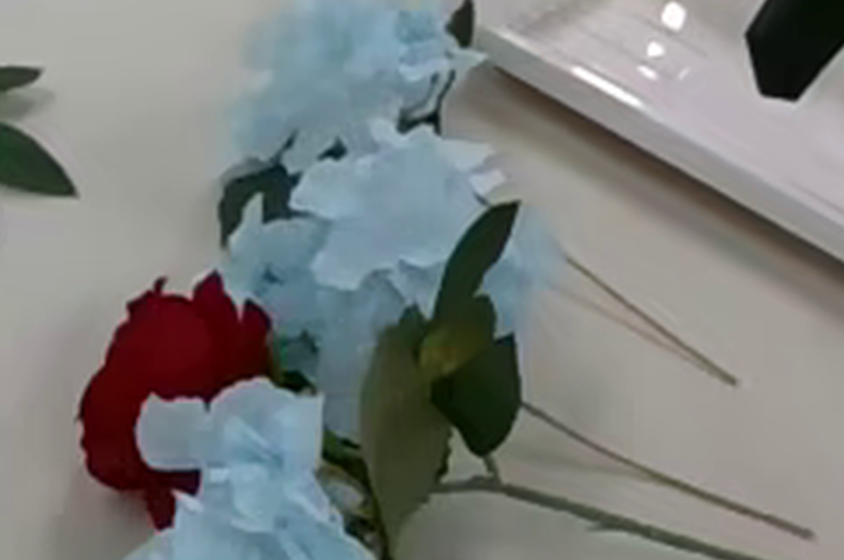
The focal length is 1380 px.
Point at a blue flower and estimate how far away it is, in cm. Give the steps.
Location: (327, 61)
Edges: (245, 154), (406, 4)
Apparent size = sqrt((406 - 245)^2 + (154 - 4)^2) = 220 px
Physical size ≈ 10.7 cm
Distance = focal length * physical size / apparent size = 1380 * 10.7 / 220 = 67.1 cm
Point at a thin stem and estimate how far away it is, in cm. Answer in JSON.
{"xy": [562, 425], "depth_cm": 62.2}
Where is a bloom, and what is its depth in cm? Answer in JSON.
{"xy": [201, 341], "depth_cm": 47.4}
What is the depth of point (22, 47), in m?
0.69
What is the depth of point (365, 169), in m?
0.54
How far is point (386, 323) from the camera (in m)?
0.52
